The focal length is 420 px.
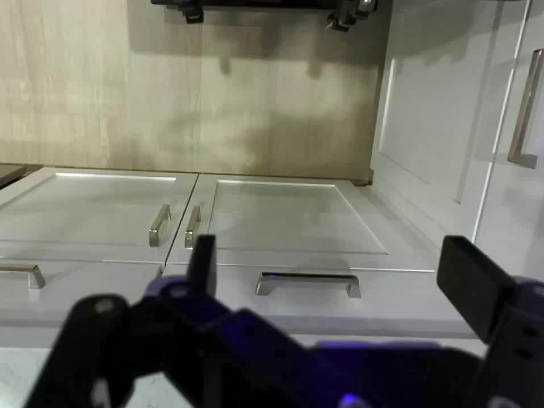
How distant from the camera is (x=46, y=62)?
114.4cm

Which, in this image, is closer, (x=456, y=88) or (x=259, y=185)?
(x=456, y=88)

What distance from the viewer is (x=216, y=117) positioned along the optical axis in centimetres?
122.9

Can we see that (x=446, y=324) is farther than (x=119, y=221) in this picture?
No

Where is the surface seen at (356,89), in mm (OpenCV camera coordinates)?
(244, -331, 1222)

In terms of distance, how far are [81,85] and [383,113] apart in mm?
861

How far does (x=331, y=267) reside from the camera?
68.0 cm

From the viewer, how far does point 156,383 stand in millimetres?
439

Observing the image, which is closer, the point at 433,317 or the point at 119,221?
the point at 433,317

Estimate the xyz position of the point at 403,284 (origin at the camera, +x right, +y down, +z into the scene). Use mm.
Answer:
(198, 122, 641)

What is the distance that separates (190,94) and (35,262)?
724 millimetres

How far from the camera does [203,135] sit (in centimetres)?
124.3

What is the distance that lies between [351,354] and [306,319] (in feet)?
1.46

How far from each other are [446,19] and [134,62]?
80.4 cm

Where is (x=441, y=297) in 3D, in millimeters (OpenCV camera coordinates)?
(240, 134, 608)

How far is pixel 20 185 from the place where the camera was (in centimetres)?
98.3

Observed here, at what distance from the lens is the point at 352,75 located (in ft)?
3.96

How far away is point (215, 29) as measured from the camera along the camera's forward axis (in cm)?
115.1

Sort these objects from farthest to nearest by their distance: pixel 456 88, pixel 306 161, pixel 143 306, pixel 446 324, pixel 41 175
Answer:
pixel 306 161 > pixel 41 175 > pixel 456 88 > pixel 446 324 > pixel 143 306

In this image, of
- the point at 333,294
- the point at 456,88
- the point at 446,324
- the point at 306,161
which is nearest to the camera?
the point at 446,324

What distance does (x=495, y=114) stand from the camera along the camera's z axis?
652 millimetres

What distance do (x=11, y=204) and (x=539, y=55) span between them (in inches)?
37.81
